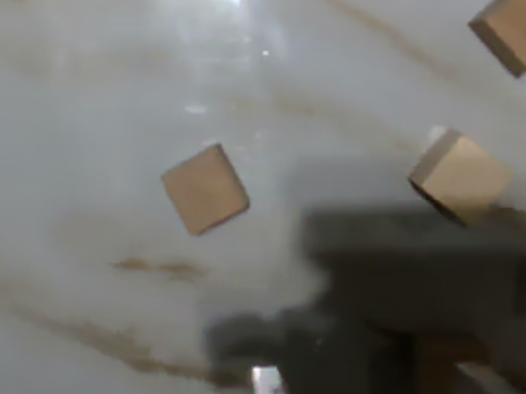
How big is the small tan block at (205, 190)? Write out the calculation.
Physical span ≈ 3.3 cm
Opposite edges: (188, 158), (223, 222)
Span in the image = √((223 - 188)² + (222 - 158)²) = 73 px
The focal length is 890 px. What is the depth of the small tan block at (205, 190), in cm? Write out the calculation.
Distance = focal length · physical span / span in the image = 890 · 3.3 / 73 = 40.2 cm
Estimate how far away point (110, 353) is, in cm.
43.5
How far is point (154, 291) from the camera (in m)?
0.43
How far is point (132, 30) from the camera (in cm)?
41.6
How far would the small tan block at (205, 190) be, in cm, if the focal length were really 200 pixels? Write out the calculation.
Distance = focal length · physical span / span in the image = 200 · 3.3 / 73 = 9.0 cm
